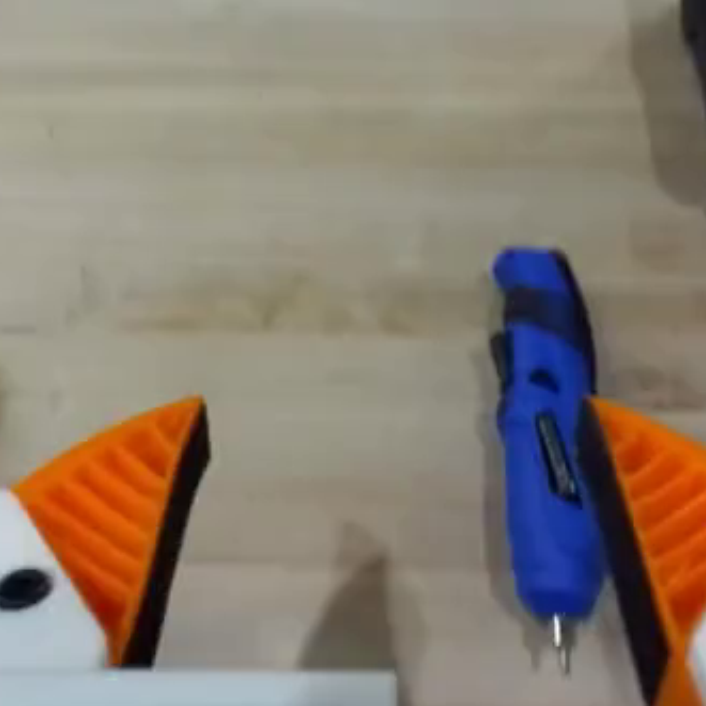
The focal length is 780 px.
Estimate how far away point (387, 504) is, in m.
0.407
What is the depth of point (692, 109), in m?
0.529
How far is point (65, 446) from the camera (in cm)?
42.5
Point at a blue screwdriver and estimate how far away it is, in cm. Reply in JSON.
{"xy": [540, 342], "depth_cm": 40.6}
